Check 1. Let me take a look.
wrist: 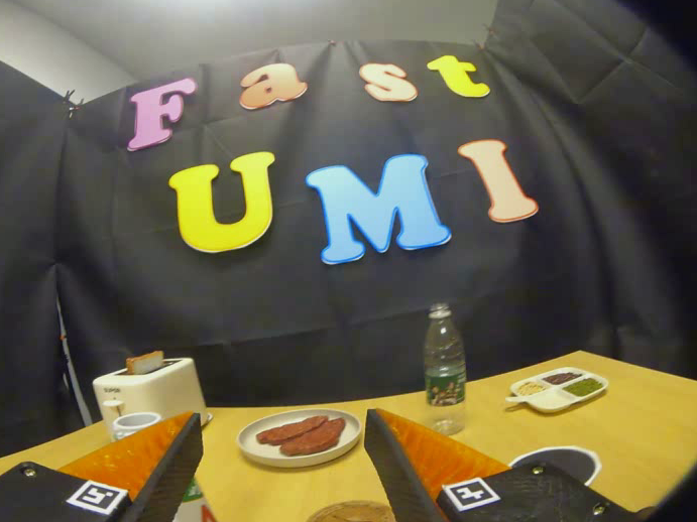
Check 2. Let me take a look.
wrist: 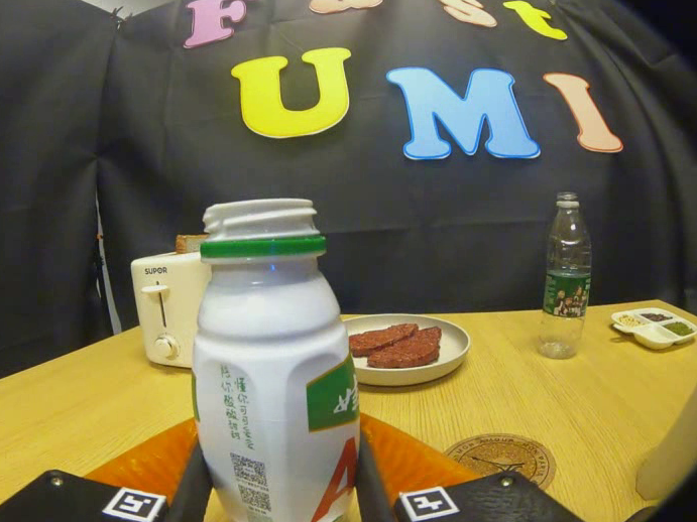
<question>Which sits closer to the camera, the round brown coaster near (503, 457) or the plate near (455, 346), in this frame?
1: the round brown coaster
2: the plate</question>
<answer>1</answer>
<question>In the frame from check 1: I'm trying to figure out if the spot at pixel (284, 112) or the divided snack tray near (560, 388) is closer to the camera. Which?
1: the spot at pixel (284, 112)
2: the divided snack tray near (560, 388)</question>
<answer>2</answer>
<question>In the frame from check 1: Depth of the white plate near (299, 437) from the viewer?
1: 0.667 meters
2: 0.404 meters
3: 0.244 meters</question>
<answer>2</answer>
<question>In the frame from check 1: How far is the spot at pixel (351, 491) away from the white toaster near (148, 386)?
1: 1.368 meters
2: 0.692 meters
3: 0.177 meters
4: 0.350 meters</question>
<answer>4</answer>
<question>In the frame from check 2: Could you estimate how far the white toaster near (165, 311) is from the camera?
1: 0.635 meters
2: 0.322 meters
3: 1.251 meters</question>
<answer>2</answer>
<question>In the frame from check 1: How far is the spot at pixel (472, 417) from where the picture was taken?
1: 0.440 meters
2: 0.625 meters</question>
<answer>1</answer>
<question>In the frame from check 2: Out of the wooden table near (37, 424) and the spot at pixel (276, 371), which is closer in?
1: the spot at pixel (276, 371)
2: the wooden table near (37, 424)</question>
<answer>1</answer>
